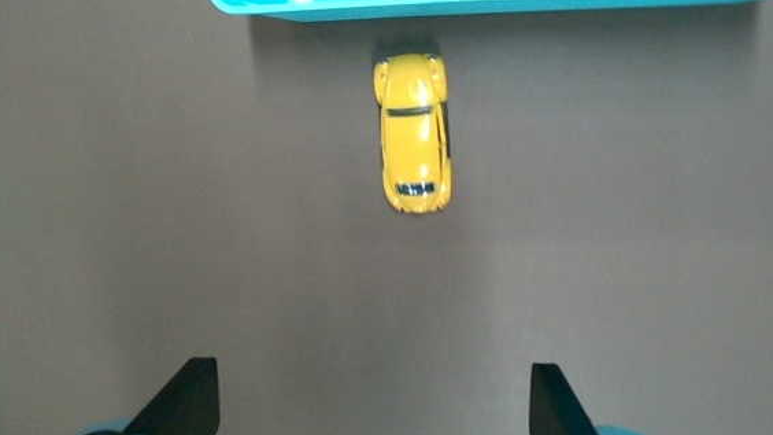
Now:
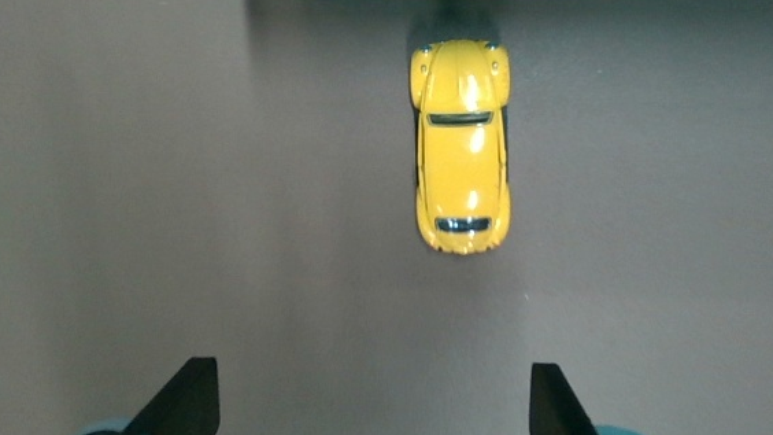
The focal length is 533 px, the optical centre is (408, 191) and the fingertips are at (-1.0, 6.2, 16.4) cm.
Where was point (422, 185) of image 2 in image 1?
[385, 161]
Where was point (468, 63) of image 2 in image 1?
[414, 71]
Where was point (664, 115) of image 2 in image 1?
[563, 104]
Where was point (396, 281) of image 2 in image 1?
[372, 237]
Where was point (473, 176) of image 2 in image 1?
[422, 153]
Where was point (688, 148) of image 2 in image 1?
[583, 128]
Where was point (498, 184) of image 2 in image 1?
[439, 158]
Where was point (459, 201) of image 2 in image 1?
[414, 172]
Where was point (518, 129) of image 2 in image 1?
[457, 118]
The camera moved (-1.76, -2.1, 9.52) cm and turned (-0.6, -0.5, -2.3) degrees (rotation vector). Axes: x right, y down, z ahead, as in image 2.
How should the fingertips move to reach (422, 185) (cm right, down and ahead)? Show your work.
Match in image 1: (385, 161)
Lens distortion: small
With the camera's turn undone = (385, 161) rotated by (0.6, 0.5, 2.3) degrees = (391, 155)
Disparity in x = 391 - 422 = -31 px
Pixels from centre = 391 - 408 = -17 px
Depth = (focal length * move right - pixels from centre * move ahead) / disparity = (533 * (-1.76) - (-17) * 9.52) / (-31) = (-938.08 - (-161.84)) / (-31) = -776.24 / (-31) = 25.0 cm
Right of the camera = (x - centre x) * depth / focal length = (422 - 408) * 25.0 / 533 = 0.7 cm
Down from the camera = (y - centre y) * depth / focal length = (185 - 191) * 25.0 / 533 = -0.3 cm
From the fingertips = (right, down, depth) - fingertips = (0.7, -0.3, 25.0) - (-1.0, 6.2, 16.4) = (1.7, -6.5, 8.6) cm
Between the fingers? no
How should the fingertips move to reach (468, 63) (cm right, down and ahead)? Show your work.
Match in image 1: (414, 71)
Lens distortion: small
With the camera's turn undone = (414, 71) rotated by (0.6, 0.5, 2.3) degrees = (424, 66)
Disparity in x = 424 - 468 = -44 px
Pixels from centre = 424 - 408 = 16 px
Depth = (focal length * move right - pixels from centre * move ahead) / disparity = (533 * (-1.76) - 16 * 9.52) / (-44) = (-938.08 - 152.32) / (-44) = -1090.4 / (-44) = 24.8 cm
Right of the camera = (x - centre x) * depth / focal length = (468 - 408) * 24.8 / 533 = 2.8 cm
Down from the camera = (y - centre y) * depth / focal length = (63 - 191) * 24.8 / 533 = -6.0 cm
From the fingertips = (right, down, depth) - fingertips = (2.8, -6.0, 24.8) - (-1.0, 6.2, 16.4) = (3.8, -12.2, 8.4) cm
Between the fingers? no
